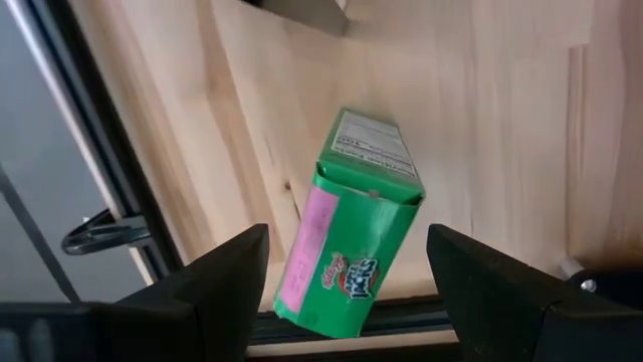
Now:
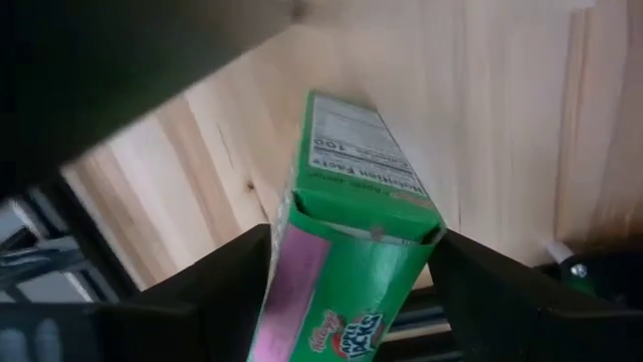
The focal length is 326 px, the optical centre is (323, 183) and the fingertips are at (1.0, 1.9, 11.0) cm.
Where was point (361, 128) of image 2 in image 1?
[378, 135]
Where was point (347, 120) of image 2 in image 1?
[367, 129]
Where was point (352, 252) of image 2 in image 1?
[354, 205]
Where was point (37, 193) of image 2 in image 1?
[122, 178]
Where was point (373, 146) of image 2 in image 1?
[384, 146]
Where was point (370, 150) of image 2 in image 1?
[380, 148]
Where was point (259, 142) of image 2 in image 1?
[297, 148]
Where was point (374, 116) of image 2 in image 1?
[393, 129]
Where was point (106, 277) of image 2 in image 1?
[162, 252]
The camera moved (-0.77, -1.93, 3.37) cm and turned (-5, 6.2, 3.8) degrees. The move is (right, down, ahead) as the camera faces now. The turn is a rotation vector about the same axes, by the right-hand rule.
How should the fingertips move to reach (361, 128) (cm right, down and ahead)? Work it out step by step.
In image 1: (378, 135)
Lens distortion: small
Without the rotation = (378, 135) rotated by (5, -6.2, -3.8) degrees = (339, 104)
Disparity in y = 104 - 128 = -24 px
Pixels from centre = 104 - 183 = -79 px
Depth = (focal length * move down - pixels from centre * move ahead) / disparity = (326 * (-1.93) - (-79) * 3.37) / (-24) = (-629.18 - (-266.23)) / (-24) = -362.95 / (-24) = 15.1 cm
Right of the camera = (x - centre x) * depth / focal length = (361 - 323) * 15.1 / 326 = 1.8 cm
Down from the camera = (y - centre y) * depth / focal length = (128 - 183) * 15.1 / 326 = -2.5 cm
Offset = (right, down, depth) - fingertips = (1.8, -2.5, 15.1) - (1.0, 1.9, 11.0) = (0.8, -4.4, 4.1) cm
If I closed now, would that point be between the fingertips? no
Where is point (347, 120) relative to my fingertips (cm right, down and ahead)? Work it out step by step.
In image 1: (367, 129)
Lens distortion: small
Without the rotation = (367, 129) rotated by (5, -6.2, -3.8) degrees = (327, 98)
Disparity in y = 98 - 120 = -22 px
Pixels from centre = 98 - 183 = -85 px
Depth = (focal length * move down - pixels from centre * move ahead) / disparity = (326 * (-1.93) - (-85) * 3.37) / (-22) = (-629.18 - (-286.45)) / (-22) = -342.73 / (-22) = 15.6 cm
Right of the camera = (x - centre x) * depth / focal length = (347 - 323) * 15.6 / 326 = 1.1 cm
Down from the camera = (y - centre y) * depth / focal length = (120 - 183) * 15.6 / 326 = -3.0 cm
Offset = (right, down, depth) - fingertips = (1.1, -3.0, 15.6) - (1.0, 1.9, 11.0) = (0.1, -4.9, 4.6) cm
If I closed now, would that point be between the fingertips? no
